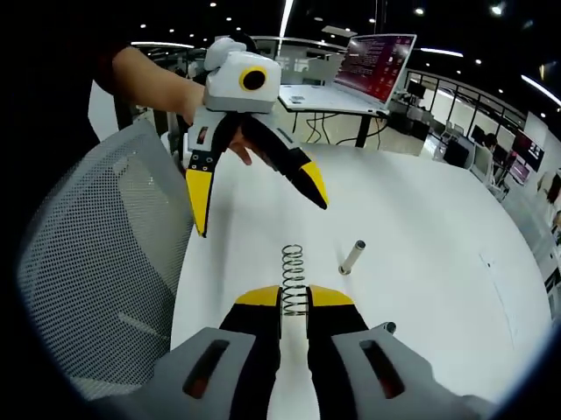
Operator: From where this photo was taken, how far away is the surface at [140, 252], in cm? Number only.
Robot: 16.1
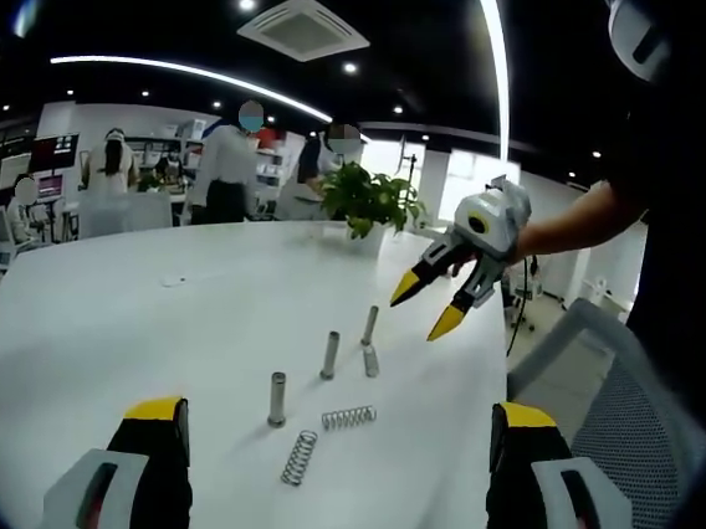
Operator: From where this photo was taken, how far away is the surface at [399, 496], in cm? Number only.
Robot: 14.0
